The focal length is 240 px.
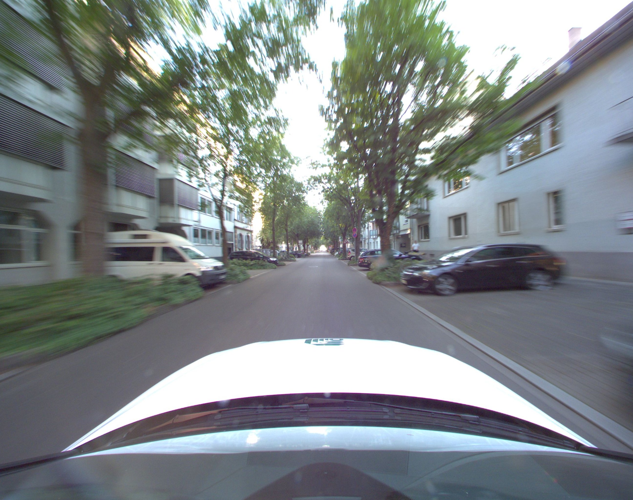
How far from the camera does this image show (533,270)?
7106mm

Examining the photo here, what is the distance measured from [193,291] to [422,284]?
24.2ft

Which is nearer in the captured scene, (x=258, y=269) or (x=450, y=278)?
(x=450, y=278)

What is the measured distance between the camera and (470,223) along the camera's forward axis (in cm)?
1439

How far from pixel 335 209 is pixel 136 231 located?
2149 centimetres

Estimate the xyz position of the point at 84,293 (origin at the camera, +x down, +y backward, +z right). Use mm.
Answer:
(970, -5199, -5186)

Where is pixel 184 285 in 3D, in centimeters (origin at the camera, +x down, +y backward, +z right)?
(118, -779, -448)

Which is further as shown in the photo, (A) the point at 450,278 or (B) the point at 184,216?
(B) the point at 184,216

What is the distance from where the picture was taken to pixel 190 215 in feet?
57.4

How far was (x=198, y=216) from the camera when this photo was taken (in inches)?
823

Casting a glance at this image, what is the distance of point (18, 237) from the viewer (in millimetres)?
9760

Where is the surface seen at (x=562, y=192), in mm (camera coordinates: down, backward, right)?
(-2079, -8852, 9038)

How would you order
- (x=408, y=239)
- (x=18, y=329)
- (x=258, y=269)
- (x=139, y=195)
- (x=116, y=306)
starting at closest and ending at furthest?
1. (x=18, y=329)
2. (x=116, y=306)
3. (x=139, y=195)
4. (x=258, y=269)
5. (x=408, y=239)

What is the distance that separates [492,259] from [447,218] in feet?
36.3

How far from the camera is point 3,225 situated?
27.3 ft

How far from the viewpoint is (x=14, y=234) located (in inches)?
379

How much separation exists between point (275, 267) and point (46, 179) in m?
14.3

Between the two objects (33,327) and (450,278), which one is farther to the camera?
(450,278)

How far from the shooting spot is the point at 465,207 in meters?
14.9

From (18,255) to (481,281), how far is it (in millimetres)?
17457

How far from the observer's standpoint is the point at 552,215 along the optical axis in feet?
37.6

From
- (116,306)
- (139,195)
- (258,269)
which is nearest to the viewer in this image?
(116,306)

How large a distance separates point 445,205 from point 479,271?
11.8 meters
